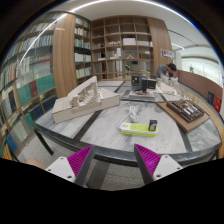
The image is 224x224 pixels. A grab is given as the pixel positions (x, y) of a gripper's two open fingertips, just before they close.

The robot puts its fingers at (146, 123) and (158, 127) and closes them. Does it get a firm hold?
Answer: Yes

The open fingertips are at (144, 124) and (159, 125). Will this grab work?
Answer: Yes

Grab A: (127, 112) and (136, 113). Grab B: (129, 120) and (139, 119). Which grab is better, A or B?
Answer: A

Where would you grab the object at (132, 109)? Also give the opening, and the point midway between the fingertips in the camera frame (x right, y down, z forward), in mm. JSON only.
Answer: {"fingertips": [[126, 113], [137, 113]], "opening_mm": 73, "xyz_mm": [137, 12, 590]}

